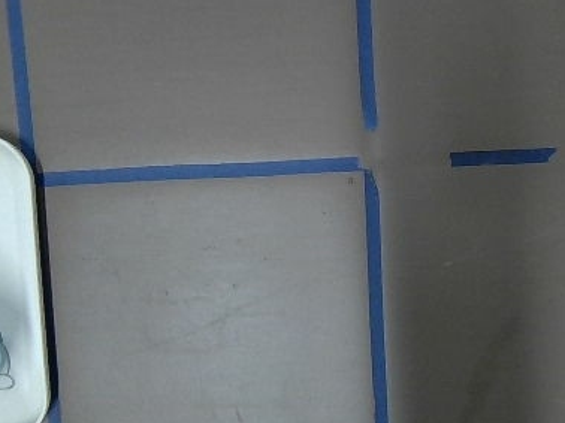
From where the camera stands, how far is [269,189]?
0.494 m

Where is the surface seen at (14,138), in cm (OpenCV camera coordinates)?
(-18.7, -5.2, 51.1)

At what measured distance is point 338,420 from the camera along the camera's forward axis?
0.509 metres

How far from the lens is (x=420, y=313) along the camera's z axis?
492 mm

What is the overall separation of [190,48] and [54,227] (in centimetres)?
16.1

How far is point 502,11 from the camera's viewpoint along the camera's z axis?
461 mm

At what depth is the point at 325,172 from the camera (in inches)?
19.23

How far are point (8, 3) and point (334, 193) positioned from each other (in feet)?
0.851

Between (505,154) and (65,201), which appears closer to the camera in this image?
(505,154)

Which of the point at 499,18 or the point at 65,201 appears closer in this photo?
the point at 499,18

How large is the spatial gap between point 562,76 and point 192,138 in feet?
0.860

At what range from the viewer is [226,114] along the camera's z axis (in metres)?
0.492

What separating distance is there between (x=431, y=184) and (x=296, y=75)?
0.121m

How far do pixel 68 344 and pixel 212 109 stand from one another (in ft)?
0.662

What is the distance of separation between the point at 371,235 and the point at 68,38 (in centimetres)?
25.1

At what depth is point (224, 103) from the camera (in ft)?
1.611

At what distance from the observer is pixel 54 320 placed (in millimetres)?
524

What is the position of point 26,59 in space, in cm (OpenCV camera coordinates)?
(-17.7, -10.6, 50.4)

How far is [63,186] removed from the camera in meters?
0.511

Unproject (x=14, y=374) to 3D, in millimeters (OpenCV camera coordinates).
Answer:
(-193, 118, 528)

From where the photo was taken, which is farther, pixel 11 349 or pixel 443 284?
pixel 11 349
